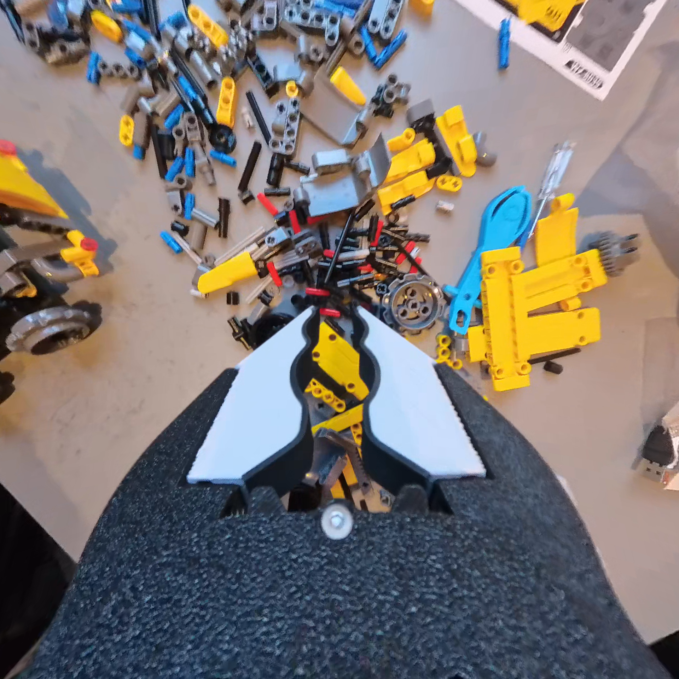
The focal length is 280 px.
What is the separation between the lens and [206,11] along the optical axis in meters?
0.17

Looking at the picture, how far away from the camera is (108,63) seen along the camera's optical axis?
16.7cm

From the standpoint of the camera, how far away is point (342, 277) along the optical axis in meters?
0.19

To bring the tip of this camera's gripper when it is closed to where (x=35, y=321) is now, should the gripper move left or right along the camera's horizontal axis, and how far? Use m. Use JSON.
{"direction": "left", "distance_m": 0.166}

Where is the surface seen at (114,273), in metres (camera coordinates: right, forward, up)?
(-0.149, 0.188, 0.043)

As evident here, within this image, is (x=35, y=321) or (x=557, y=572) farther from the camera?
(x=35, y=321)

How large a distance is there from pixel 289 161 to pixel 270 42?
68mm

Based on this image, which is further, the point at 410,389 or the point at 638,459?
the point at 638,459

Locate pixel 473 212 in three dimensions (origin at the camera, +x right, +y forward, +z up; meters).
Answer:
(0.087, 0.185, 0.082)

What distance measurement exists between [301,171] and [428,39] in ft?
0.35

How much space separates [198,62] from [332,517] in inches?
9.26

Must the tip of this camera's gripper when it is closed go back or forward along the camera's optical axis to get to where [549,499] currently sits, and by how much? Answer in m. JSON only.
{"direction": "back", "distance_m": 0.094}

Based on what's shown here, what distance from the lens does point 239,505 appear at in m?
0.06

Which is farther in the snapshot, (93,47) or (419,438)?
(93,47)

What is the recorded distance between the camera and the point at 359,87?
17.4 centimetres

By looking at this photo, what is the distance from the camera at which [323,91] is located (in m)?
0.17

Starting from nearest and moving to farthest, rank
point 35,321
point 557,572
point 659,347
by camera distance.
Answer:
point 557,572 → point 35,321 → point 659,347

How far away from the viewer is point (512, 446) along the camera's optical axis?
0.230 ft

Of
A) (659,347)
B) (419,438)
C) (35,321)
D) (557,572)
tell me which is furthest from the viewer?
(659,347)

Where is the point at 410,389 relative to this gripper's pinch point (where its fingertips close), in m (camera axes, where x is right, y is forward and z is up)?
(0.022, -0.066, -0.029)

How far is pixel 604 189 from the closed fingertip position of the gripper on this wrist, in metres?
0.19

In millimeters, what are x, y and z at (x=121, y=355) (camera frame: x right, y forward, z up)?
(-150, 196, -11)

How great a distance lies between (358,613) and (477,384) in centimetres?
17.0

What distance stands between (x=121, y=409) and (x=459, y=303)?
0.24m

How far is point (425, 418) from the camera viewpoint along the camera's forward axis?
77 mm

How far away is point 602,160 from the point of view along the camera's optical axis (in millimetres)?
181
